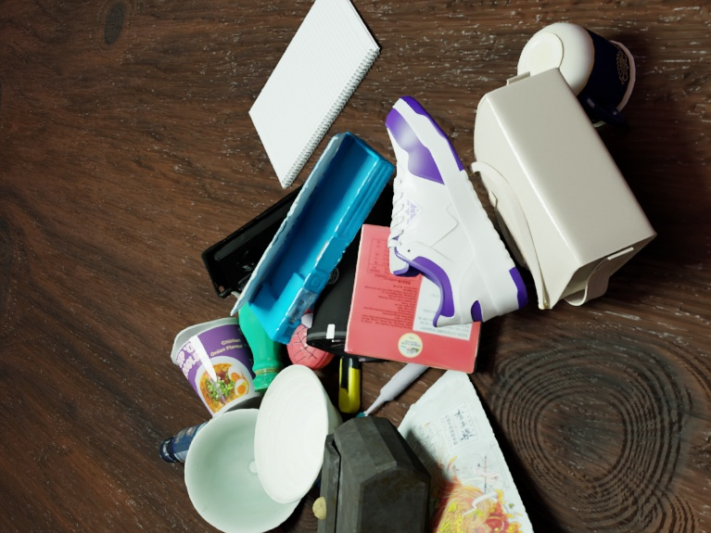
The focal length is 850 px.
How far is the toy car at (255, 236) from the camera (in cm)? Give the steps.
Edges: (200, 257), (300, 190)
Physical size: about 16.0 cm
Size in pixels = sqrt((300 - 200)^2 + (257 - 190)^2) = 120 px
Distance from the camera = focal length * physical size / size in pixels = 850 * 16.0 / 120 = 113.3 cm
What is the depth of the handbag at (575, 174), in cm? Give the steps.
Edges: (499, 87), (602, 294)
Physical size: about 21.8 cm
Size in pixels = sqrt((602 - 499)^2 + (294 - 87)^2) = 231 px
Distance from the camera = focal length * physical size / size in pixels = 850 * 21.8 / 231 = 80.2 cm
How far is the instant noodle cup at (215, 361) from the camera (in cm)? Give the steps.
Edges: (200, 323), (223, 412)
Physical size: about 13.2 cm
Size in pixels = sqrt((223 - 200)^2 + (412 - 323)^2) = 92 px
Distance from the camera = focal length * physical size / size in pixels = 850 * 13.2 / 92 = 122.0 cm
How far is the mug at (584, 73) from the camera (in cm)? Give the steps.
Edges: (532, 36), (628, 99)
Physical size: about 10.9 cm
Size in pixels = sqrt((628 - 532)^2 + (99 - 36)^2) = 115 px
Distance from the camera = focal length * physical size / size in pixels = 850 * 10.9 / 115 = 80.6 cm
